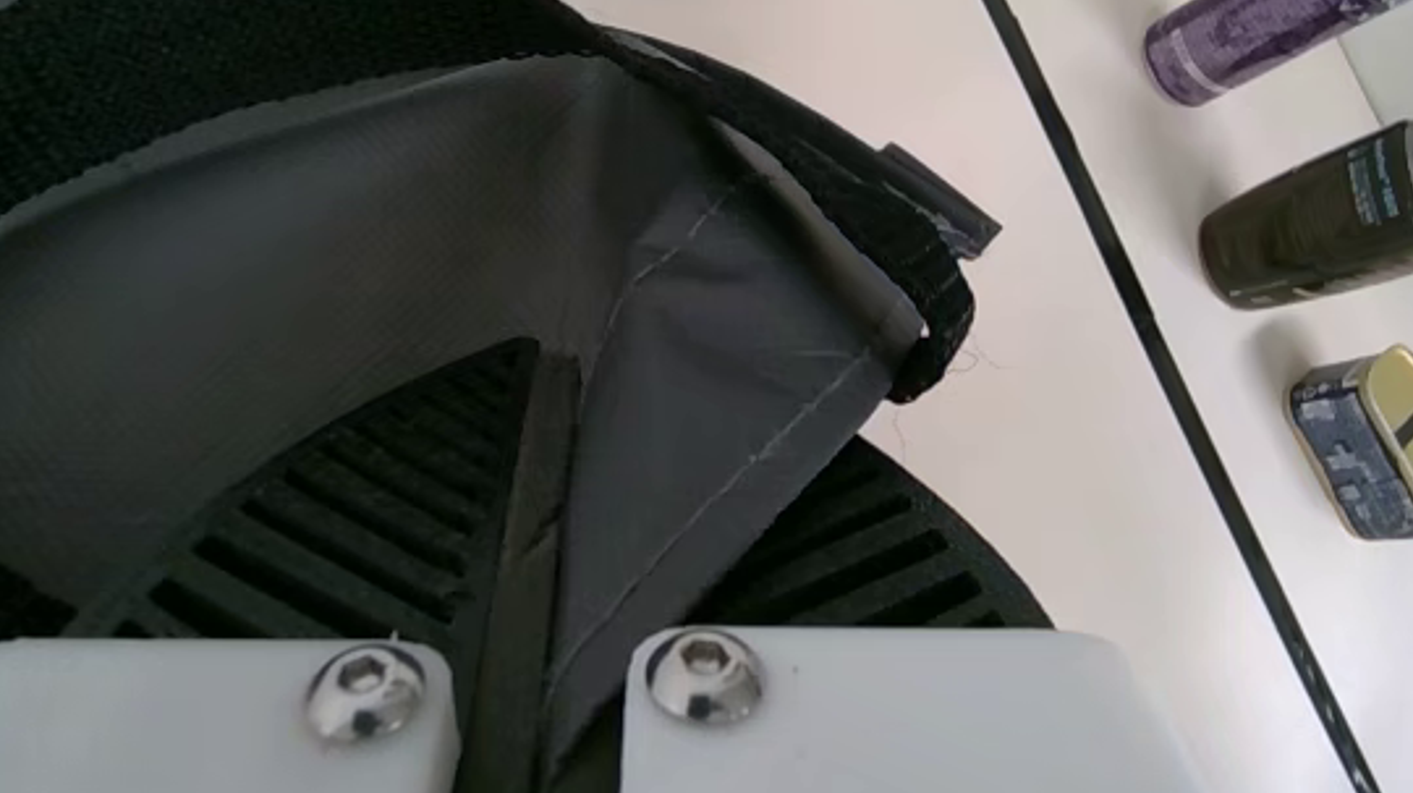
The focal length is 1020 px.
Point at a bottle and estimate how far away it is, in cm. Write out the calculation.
Position in the image: (1406, 200)
Edges: (1339, 147), (1375, 281)
Size in pixels = sqrt((1375 - 1339)^2 + (281 - 147)^2) = 139 px
True size ≈ 6.9 cm
Depth = focal length * true size / size in pixels = 1020 * 6.9 / 139 = 50.6 cm
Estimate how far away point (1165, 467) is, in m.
0.510
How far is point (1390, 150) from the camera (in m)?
0.478
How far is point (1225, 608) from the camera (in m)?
0.500
